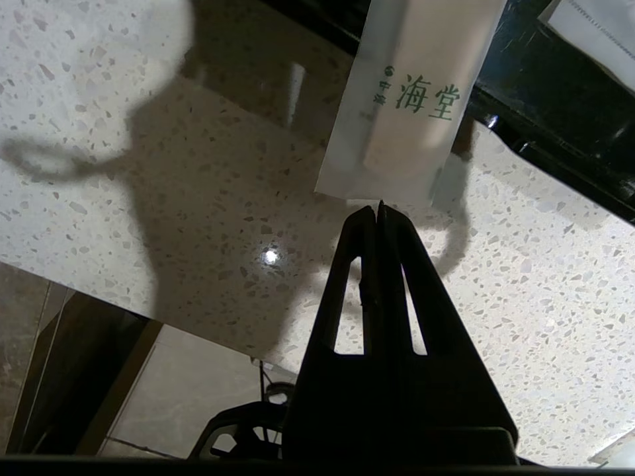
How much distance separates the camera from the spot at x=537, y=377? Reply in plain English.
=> Somewhere near 22.6 cm.
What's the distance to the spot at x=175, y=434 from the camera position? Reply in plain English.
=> Approximately 117.8 cm.
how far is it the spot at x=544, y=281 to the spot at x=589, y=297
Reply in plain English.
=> The distance is about 2.6 cm.
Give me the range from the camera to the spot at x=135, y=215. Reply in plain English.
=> Its depth is about 18.6 cm.
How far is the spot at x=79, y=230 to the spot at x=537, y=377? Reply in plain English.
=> That's roughly 23.8 cm.
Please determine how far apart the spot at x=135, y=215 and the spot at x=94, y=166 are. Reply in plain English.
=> It comes to 2.4 cm.
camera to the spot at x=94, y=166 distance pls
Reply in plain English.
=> Close to 17.6 cm.
